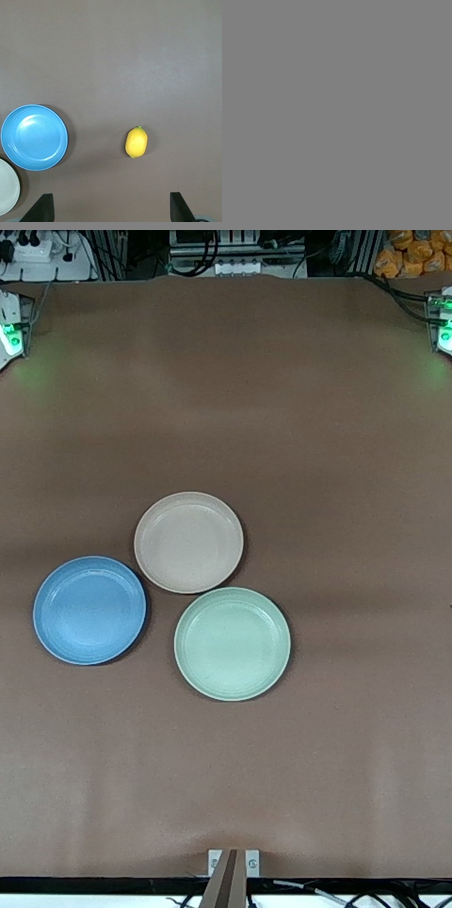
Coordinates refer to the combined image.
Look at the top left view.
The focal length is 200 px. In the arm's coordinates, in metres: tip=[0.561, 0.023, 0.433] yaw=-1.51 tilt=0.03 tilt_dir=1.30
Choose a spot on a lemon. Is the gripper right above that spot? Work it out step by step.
Lemon: at (136, 142)
Where the gripper would land: (125, 128)
Gap right in the image ≈ 0.031 m
Gap up in the image ≈ -0.031 m
Image right, in the arm's axes = (cos(yaw), sin(yaw)) = (cos(-1.51), sin(-1.51)) = (0.061, -0.998)
Image up, in the arm's axes = (-sin(yaw), cos(yaw)) = (0.998, 0.061)
Move = gap right × image right + gap up × image up = 0.031 × (0.061, -0.998) + (-0.031) × (0.998, 0.061) = (-0.029, -0.033) m
New position = tip + move = (0.561, 0.023) + (-0.029, -0.033) = (0.532, -0.010) m
Distance to move = √((-0.029)² + (-0.033)²) = 0.044 m
Lined up (within 0.02 m)? 0.044 ≥ 0.02, so no
